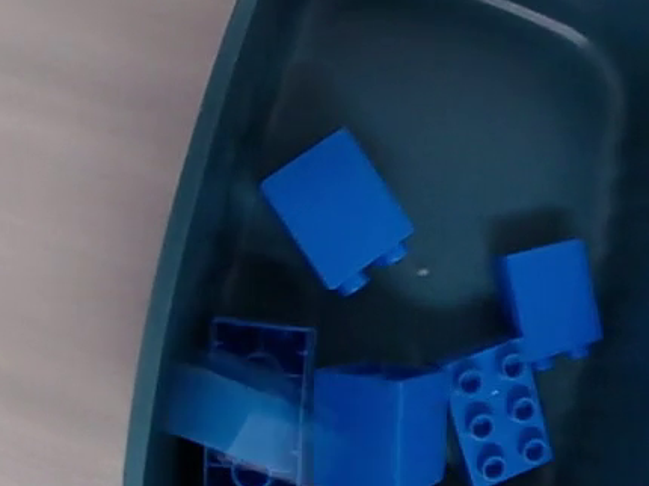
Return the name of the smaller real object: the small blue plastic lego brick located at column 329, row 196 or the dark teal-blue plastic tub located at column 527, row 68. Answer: The small blue plastic lego brick.
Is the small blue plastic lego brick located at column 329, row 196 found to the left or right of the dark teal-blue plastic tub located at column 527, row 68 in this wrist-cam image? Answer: Left.
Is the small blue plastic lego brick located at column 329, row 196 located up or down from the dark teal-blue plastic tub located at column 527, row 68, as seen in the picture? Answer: Down.
